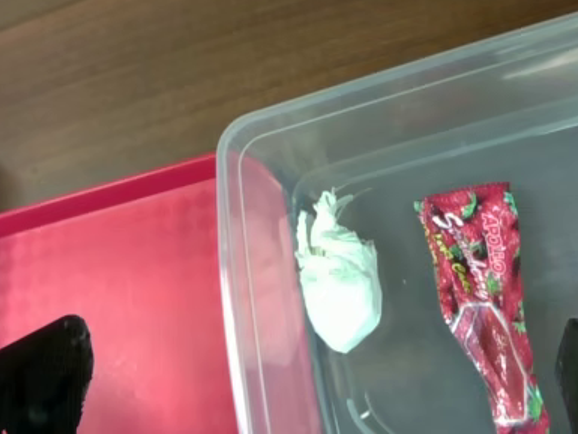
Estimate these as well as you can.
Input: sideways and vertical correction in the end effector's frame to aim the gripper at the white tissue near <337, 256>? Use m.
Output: right by 0.006 metres / down by 0.091 metres
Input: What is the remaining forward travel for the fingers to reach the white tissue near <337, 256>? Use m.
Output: 0.156 metres
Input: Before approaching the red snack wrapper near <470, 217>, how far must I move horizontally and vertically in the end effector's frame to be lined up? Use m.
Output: right by 0.084 metres / down by 0.075 metres
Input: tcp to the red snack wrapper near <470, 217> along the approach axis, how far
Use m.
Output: 0.173 metres
